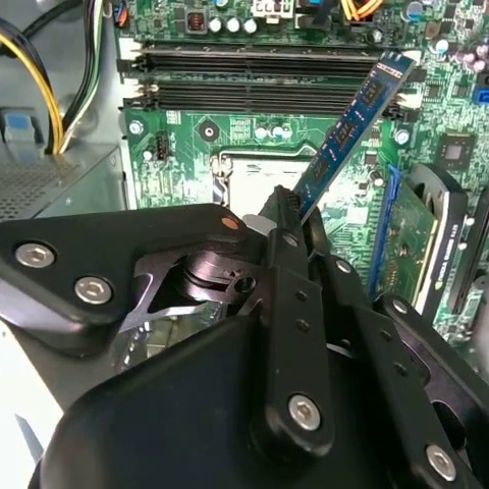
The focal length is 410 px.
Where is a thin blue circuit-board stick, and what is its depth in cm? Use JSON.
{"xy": [390, 71], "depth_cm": 13.6}
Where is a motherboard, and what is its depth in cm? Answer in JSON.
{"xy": [238, 87], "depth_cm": 22.4}
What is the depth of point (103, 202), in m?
0.234
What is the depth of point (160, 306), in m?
0.105
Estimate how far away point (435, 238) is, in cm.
19.3
